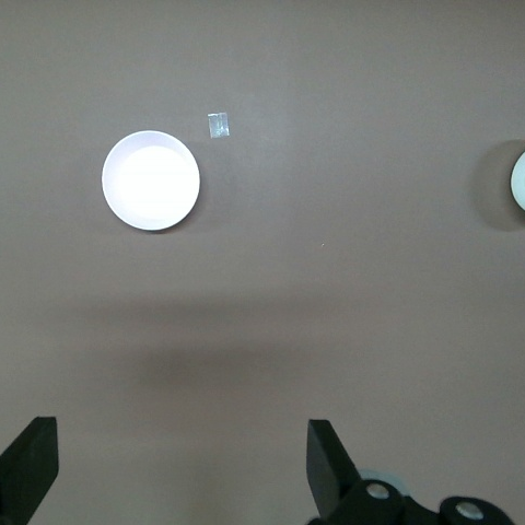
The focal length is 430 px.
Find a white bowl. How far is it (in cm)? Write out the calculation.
Position in the image: (150, 179)
Opposite edges: (135, 227), (166, 133)
Size in pixels = √((166 - 135)² + (227 - 133)²) = 99 px
Physical size ≈ 12.4 cm
Depth = focal length × physical size / size in pixels = 430 × 12.4 / 99 = 53.9 cm
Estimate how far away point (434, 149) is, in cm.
54.7
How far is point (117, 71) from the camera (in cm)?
53.8
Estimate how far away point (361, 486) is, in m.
0.108
